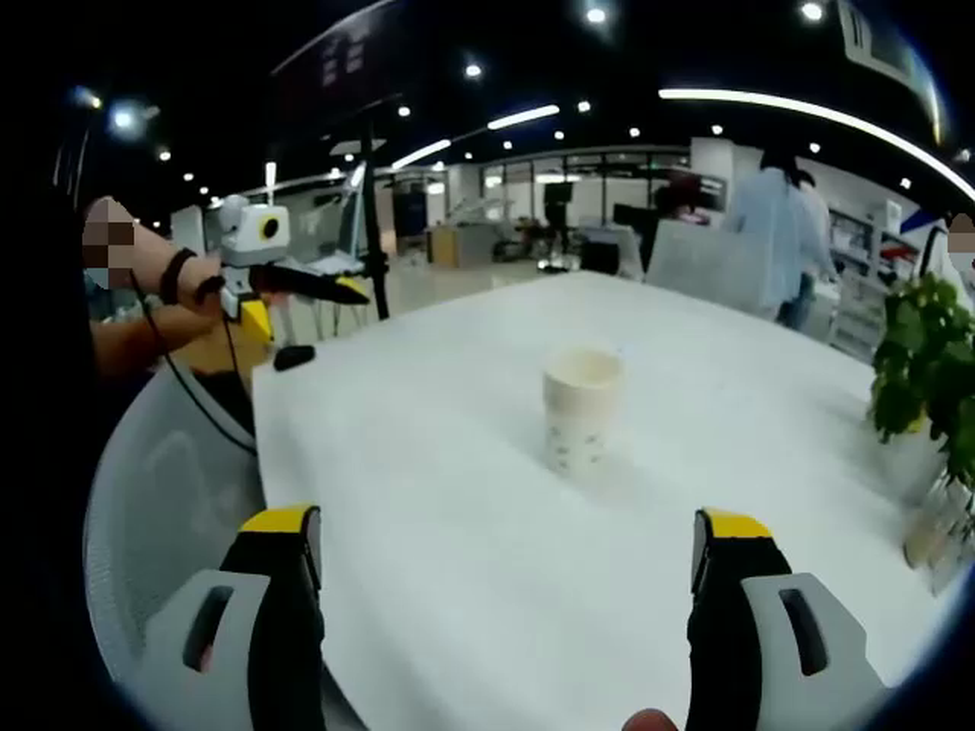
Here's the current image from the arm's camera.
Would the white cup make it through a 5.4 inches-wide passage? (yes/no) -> Yes
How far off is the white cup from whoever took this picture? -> 10.6 inches
